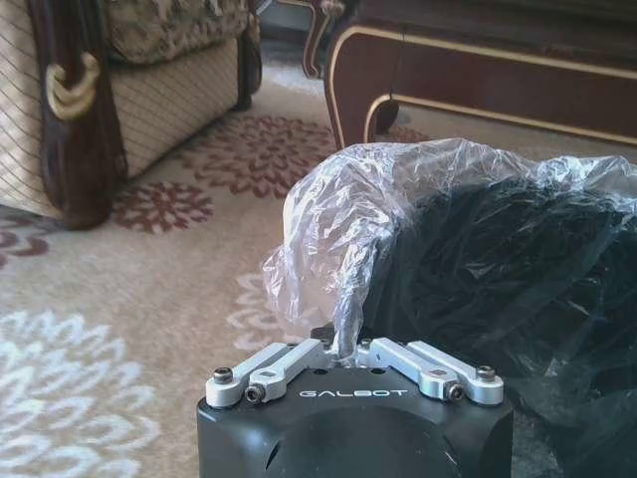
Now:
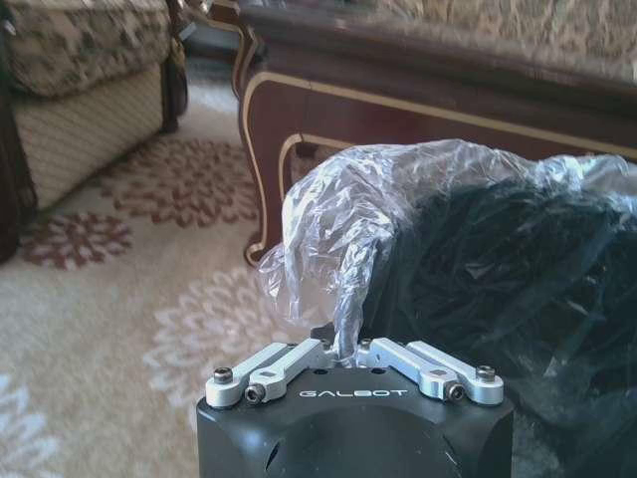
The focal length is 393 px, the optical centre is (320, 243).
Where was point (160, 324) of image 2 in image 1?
[242, 288]
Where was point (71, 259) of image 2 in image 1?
[157, 224]
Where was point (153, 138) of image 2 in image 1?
[228, 115]
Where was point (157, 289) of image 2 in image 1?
[238, 254]
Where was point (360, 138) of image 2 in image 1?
[456, 95]
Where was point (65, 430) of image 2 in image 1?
[158, 380]
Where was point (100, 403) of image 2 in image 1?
[188, 358]
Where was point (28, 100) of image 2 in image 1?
[122, 69]
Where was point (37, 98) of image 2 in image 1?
[130, 67]
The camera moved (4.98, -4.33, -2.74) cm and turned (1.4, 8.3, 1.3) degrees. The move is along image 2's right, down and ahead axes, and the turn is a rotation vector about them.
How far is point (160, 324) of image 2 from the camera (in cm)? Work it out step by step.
In image 1: (242, 288)
Lens distortion: small
Corrected for the turn = (242, 288) rotated by (-1.4, -8.3, -1.3) degrees = (181, 302)
Parallax in y = 302 - 324 = -22 px
Pixels from centre = 302 - 243 = 59 px
Depth = (focal length · move down - pixels from centre · move ahead) / parallax = (393 · (-4.33) - 59 · (-2.74)) / (-22) = (-1701.69 - (-161.66)) / (-22) = -1540.03 / (-22) = 70.0 cm
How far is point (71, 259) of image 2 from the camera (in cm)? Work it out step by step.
In image 1: (157, 224)
Lens distortion: small
Corrected for the turn = (157, 224) rotated by (-1.4, -8.3, -1.3) degrees = (85, 237)
Parallax in y = 237 - 259 = -22 px
Pixels from centre = 237 - 243 = -6 px
Depth = (focal length · move down - pixels from centre · move ahead) / parallax = (393 · (-4.33) - (-6) · (-2.74)) / (-22) = (-1701.69 - 16.44) / (-22) = -1718.13 / (-22) = 78.1 cm
